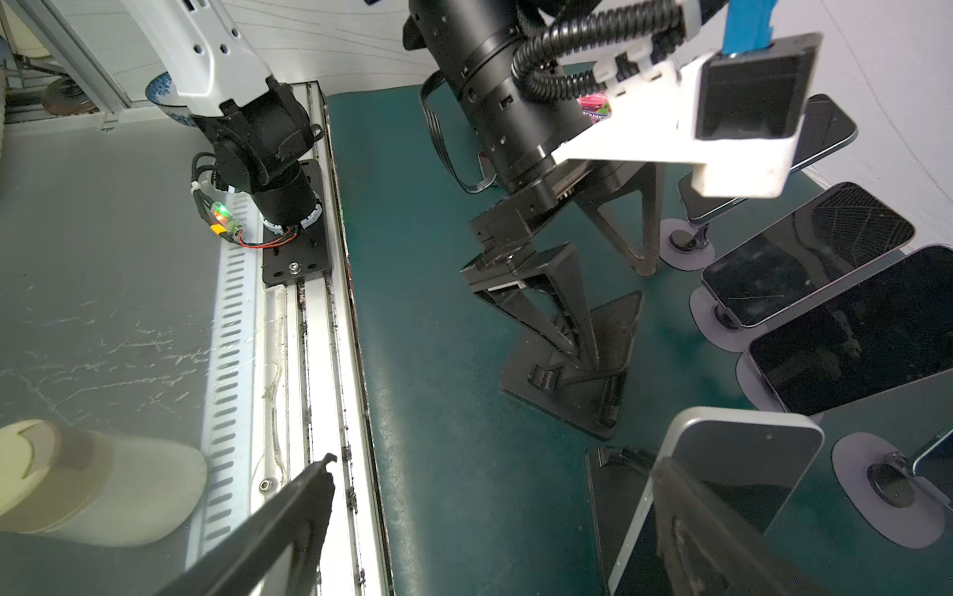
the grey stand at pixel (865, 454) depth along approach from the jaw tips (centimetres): 14.9
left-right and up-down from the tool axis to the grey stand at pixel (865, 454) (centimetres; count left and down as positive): -35.2, 18.6
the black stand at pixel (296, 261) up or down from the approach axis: down
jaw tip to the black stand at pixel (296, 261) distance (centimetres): 37.6
